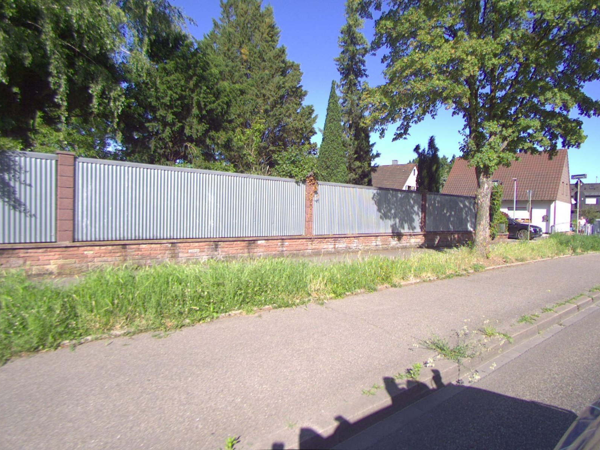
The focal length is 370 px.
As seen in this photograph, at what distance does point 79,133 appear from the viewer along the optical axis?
2460cm

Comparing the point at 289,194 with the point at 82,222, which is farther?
the point at 289,194

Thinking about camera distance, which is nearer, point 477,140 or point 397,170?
point 477,140

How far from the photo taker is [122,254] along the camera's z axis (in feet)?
25.3

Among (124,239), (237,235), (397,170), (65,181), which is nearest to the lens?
(65,181)

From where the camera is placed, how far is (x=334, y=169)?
12.4 metres

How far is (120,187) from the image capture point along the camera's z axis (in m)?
7.65

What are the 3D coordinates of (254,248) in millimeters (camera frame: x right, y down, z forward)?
(-1197, 585, 9844)

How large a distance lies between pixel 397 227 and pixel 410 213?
3.12ft

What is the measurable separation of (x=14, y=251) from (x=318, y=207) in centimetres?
722

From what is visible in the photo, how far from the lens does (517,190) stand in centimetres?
3432

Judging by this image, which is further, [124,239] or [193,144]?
[193,144]

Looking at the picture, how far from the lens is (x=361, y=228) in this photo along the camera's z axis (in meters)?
12.6

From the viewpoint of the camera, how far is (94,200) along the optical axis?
291 inches

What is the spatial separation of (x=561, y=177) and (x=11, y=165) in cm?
3876

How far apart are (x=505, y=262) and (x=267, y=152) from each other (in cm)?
1841

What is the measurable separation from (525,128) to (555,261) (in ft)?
15.1

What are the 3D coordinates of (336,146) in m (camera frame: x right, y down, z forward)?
(1.24, -2.55, 12.45)

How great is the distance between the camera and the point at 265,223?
10.1m

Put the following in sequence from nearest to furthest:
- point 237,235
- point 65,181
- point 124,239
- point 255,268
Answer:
point 255,268
point 65,181
point 124,239
point 237,235

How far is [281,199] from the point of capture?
10290mm

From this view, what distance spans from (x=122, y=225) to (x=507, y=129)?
10.1 m

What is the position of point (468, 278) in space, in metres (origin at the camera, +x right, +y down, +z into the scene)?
(3.71, 1.14, 8.21)
